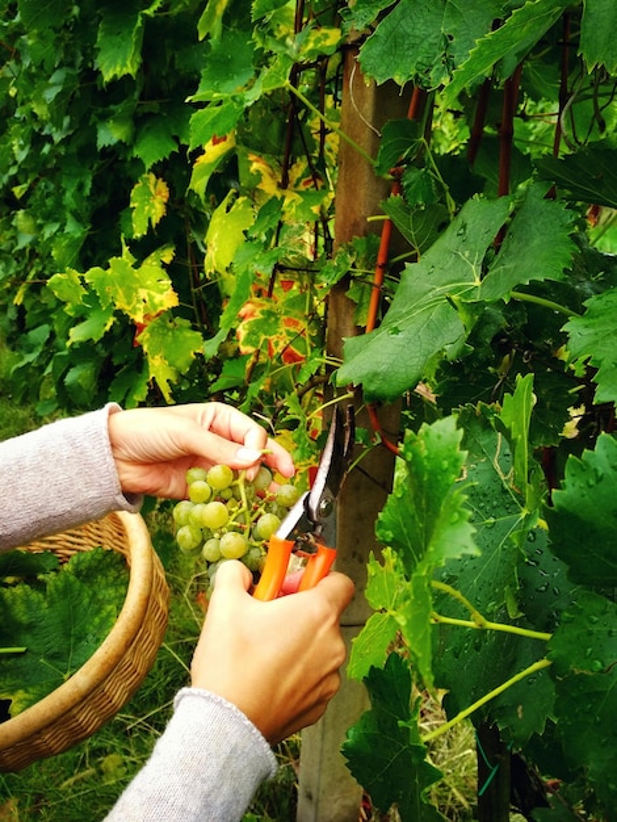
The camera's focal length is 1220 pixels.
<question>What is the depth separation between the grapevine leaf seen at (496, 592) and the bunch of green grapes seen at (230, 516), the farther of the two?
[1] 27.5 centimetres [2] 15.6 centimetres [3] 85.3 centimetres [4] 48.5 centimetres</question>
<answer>[2] 15.6 centimetres</answer>
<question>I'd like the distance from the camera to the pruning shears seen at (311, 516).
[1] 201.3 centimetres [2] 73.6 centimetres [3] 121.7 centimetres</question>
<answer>[2] 73.6 centimetres</answer>
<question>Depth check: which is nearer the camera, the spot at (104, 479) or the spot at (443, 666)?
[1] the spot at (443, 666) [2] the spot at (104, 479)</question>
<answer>[1] the spot at (443, 666)</answer>
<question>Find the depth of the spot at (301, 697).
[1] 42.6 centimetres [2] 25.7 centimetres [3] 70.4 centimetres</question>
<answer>[3] 70.4 centimetres</answer>
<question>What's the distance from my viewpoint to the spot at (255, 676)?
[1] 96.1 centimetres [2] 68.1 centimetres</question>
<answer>[2] 68.1 centimetres</answer>
